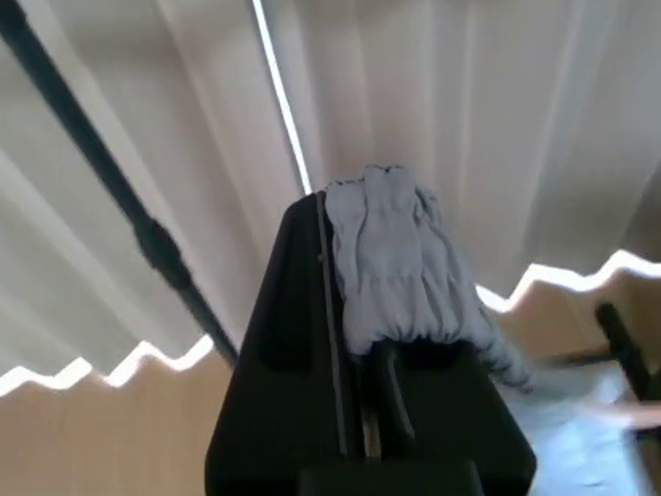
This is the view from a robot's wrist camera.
### How far into the scene is the point at (117, 141), counting from the camera in centimeters?
67.4 centimeters, roughly.

### Can you tell me which is farther away, the point at (136, 268) or the point at (594, 287)?
The more distant is the point at (594, 287).

### The point at (199, 420) — depth in centimeters?
Around 115.7 centimeters.

### What's the depth to the point at (628, 352) in centimeters?
Maybe 115.9 centimeters.

### The point at (136, 268) and the point at (628, 352): distance in centimeters?
Straight line: 103.8 centimeters.

### The point at (660, 456) is less than 80 centimeters from camera, true? Return a boolean.
False

